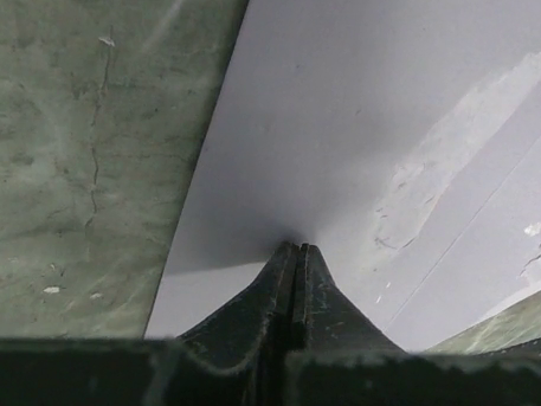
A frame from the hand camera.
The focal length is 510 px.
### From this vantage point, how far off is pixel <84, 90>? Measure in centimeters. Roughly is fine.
9 centimeters, roughly.

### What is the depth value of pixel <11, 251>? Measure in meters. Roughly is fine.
It's 0.11 meters away.

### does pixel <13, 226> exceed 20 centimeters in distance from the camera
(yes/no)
no

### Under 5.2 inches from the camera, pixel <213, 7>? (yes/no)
yes

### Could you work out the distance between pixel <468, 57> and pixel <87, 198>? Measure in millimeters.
Roughly 92 millimeters in a straight line.

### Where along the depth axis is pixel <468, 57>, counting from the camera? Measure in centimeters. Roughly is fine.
12 centimeters or so.

